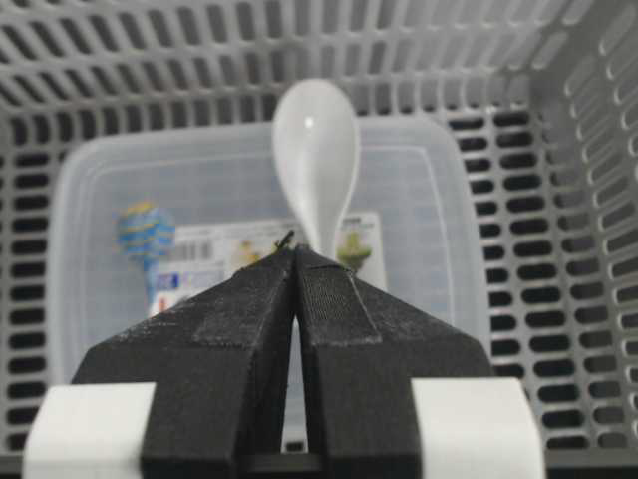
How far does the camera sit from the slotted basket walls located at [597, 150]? About 382 mm
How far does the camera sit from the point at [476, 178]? About 413 mm
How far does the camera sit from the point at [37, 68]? About 364 mm
